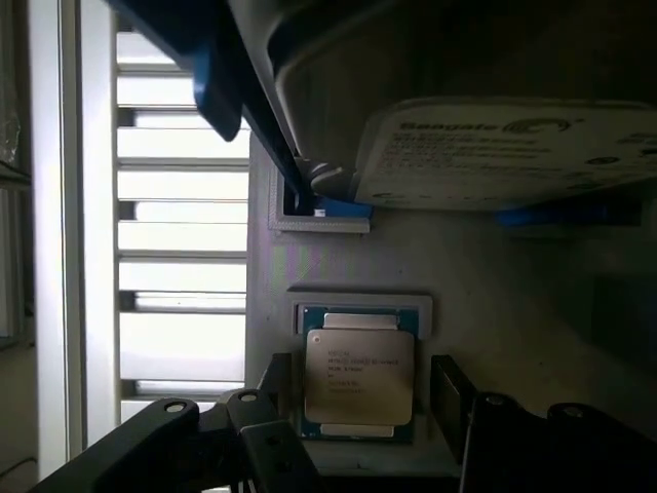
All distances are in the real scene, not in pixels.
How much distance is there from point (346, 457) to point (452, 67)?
0.554 feet

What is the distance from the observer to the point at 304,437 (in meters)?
0.16

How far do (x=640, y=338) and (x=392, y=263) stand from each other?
0.299 feet

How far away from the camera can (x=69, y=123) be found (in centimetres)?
17.5

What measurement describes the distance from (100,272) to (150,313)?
29 mm

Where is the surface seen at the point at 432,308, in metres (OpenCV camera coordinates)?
(0.044, 0.024, 0.167)

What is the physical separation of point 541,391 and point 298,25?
0.594 feet

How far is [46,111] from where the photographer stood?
0.17 m

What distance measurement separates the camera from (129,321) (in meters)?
0.18

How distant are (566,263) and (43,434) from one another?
0.24 m

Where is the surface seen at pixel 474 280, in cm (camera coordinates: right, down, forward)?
(6.1, 1.2, 16.7)

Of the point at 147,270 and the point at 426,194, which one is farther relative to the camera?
the point at 147,270

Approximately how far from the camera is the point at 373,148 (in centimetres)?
6.7

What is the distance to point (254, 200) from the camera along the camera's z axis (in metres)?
0.17

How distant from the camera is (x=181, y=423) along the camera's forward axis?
92 mm

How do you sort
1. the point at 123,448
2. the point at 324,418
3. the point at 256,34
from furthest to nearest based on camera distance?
1. the point at 324,418
2. the point at 123,448
3. the point at 256,34

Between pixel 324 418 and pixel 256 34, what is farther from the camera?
pixel 324 418

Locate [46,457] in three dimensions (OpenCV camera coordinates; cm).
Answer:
(-12.6, 9.2, 17.9)

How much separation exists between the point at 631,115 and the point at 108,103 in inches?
7.43

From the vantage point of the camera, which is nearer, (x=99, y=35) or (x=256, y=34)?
(x=256, y=34)

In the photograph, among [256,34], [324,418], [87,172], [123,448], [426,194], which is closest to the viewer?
[256,34]

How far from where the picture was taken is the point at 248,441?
8.2 cm

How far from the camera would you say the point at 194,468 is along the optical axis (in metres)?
0.09
